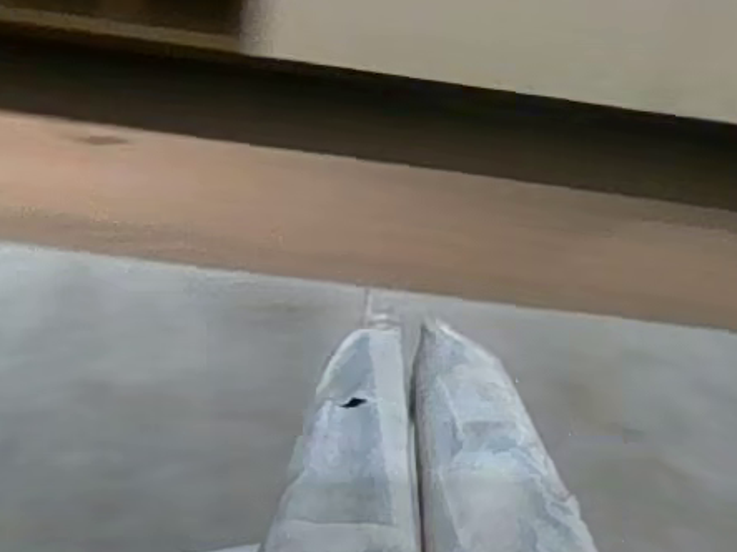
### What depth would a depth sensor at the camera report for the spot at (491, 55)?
about 1.56 metres

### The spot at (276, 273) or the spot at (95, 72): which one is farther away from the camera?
the spot at (95, 72)

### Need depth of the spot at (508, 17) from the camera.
about 1.52 metres

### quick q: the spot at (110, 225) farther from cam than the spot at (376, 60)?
nope

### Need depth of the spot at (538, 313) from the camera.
about 1.36 metres

